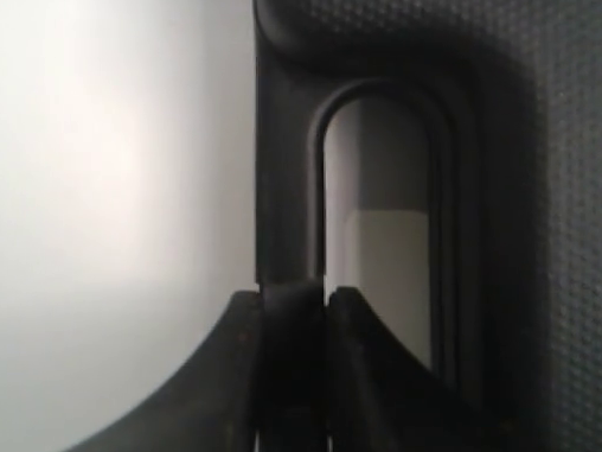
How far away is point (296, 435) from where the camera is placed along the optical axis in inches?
4.53

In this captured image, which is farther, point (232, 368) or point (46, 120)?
point (46, 120)

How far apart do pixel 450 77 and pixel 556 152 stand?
0.072ft

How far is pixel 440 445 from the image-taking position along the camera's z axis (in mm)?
65

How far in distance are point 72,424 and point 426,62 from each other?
4.86 inches

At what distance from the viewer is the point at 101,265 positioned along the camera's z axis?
0.149 metres

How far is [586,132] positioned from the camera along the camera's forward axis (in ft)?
0.315

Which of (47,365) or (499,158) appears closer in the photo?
(499,158)

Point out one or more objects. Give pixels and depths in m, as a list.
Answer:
- textured lid (588, 179): 0.097 m

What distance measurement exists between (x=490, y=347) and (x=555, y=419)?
0.015 m

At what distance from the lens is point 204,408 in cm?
7.3

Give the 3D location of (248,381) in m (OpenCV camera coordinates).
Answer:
(-0.007, 0.022, 0.083)

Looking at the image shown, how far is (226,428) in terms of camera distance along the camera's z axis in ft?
0.224

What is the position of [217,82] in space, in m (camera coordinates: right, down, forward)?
(-0.021, -0.036, 0.144)

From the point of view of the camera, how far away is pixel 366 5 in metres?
0.097

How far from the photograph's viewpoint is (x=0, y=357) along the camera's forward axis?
152 mm

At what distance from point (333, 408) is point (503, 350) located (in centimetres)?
3.1
